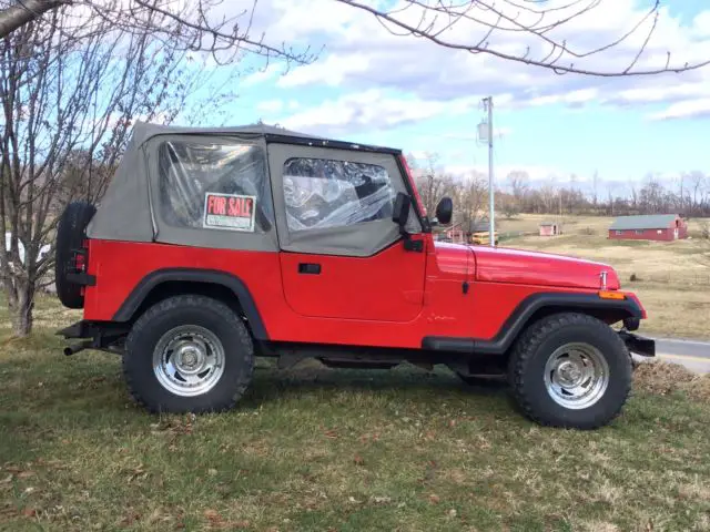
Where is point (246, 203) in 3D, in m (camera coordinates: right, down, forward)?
(-0.82, -0.47, 4.95)

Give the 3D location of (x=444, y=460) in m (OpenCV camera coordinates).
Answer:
(0.59, 1.29, 4.36)

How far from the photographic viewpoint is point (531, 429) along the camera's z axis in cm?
505

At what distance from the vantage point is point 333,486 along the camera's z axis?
3869 mm

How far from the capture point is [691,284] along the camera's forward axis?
28.0 metres

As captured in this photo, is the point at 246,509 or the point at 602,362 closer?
the point at 246,509

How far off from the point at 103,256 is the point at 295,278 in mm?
1391

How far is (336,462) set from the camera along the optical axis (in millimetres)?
4211

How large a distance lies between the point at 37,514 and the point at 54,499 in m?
0.18

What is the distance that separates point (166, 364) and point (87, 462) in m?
1.10

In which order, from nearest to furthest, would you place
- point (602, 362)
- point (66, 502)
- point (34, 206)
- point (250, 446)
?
point (66, 502) → point (250, 446) → point (602, 362) → point (34, 206)

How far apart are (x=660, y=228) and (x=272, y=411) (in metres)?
56.8

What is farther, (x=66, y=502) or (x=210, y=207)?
(x=210, y=207)

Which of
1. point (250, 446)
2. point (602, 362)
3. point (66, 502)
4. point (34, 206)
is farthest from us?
point (34, 206)

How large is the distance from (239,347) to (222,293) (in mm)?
484

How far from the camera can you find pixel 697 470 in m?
4.40

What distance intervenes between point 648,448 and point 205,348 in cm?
335

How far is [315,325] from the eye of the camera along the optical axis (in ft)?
16.3

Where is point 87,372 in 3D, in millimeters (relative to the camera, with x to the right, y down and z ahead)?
(-2611, 1043, 6398)

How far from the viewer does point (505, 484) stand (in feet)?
13.2

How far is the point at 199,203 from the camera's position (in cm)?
494

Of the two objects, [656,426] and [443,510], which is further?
[656,426]

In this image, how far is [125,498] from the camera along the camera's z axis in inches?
139
